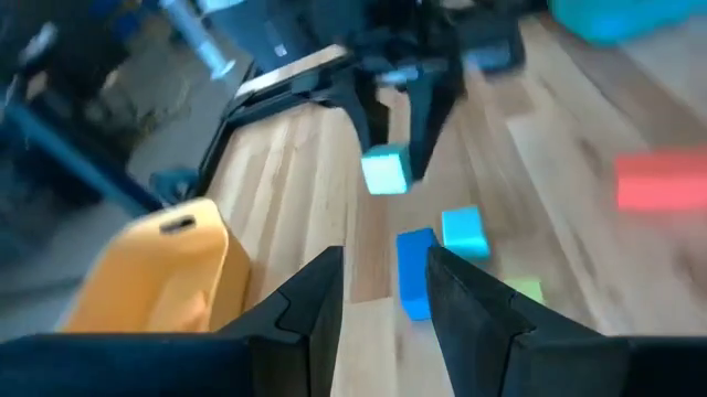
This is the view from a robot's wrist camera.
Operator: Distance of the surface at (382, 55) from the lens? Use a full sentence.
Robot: The scene depth at the surface at (382, 55) is 0.26 meters.
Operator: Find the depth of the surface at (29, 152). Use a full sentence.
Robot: The range from the camera to the surface at (29, 152) is 2.83 meters.
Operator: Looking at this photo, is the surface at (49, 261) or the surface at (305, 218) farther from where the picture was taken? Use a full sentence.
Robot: Comparing how far the surface at (49, 261) and the surface at (305, 218) are from the camera, the farther is the surface at (49, 261).
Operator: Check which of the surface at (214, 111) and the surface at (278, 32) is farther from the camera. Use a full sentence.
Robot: As for the surface at (214, 111) and the surface at (278, 32), the farther away is the surface at (214, 111).
